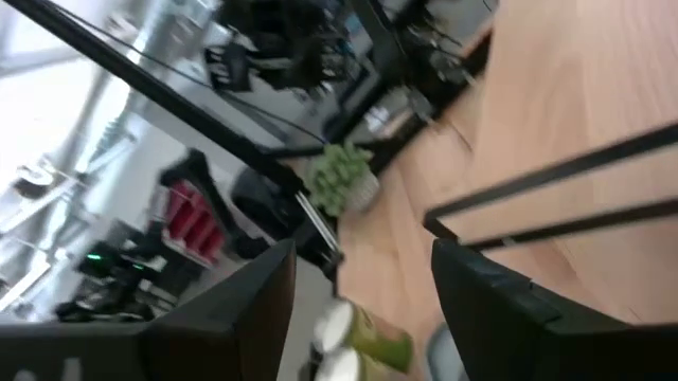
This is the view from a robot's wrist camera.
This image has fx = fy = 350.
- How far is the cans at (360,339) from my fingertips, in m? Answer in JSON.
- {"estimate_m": 0.293}
